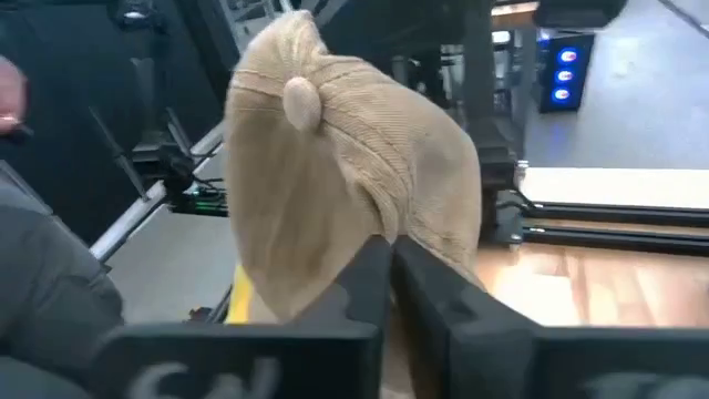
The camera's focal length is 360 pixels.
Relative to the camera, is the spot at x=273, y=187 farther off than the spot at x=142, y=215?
no
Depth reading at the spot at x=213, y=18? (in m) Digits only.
0.47
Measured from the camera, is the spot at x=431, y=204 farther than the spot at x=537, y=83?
no
